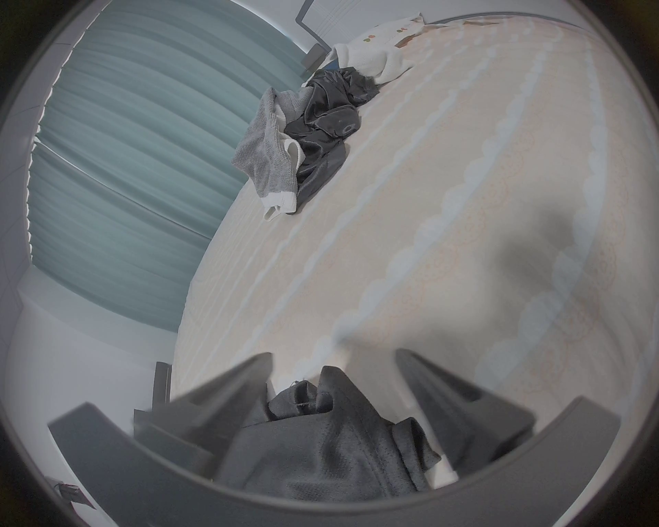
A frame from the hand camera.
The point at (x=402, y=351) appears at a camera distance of 0.090 metres.
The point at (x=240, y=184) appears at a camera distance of 1.293 metres.
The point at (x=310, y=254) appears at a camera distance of 0.187 metres.
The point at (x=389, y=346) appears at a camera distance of 0.096 metres.
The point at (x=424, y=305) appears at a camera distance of 0.092 metres.
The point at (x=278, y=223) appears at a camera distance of 0.288 metres.
